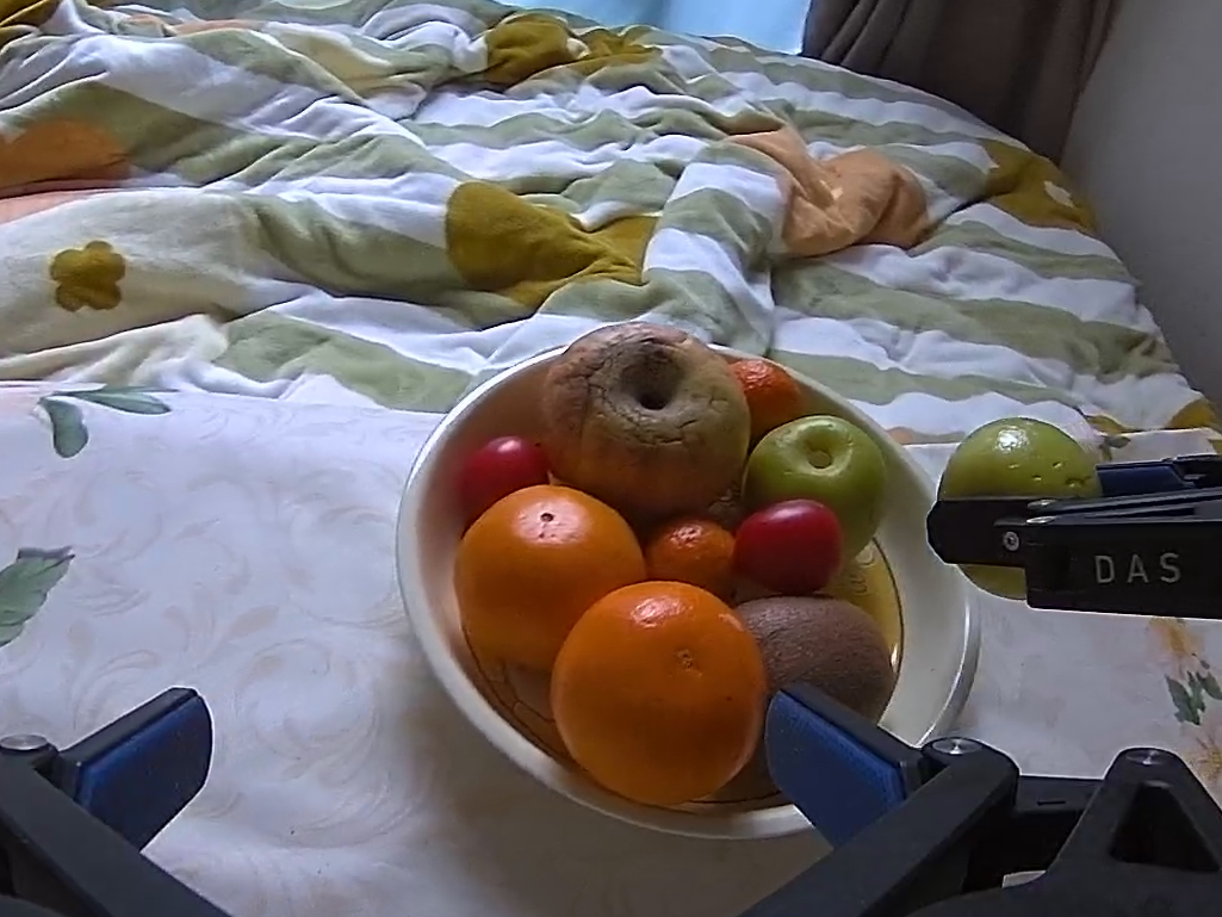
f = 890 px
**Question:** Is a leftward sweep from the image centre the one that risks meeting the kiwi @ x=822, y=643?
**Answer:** No

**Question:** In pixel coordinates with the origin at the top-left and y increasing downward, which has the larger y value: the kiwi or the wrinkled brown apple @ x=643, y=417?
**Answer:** The kiwi

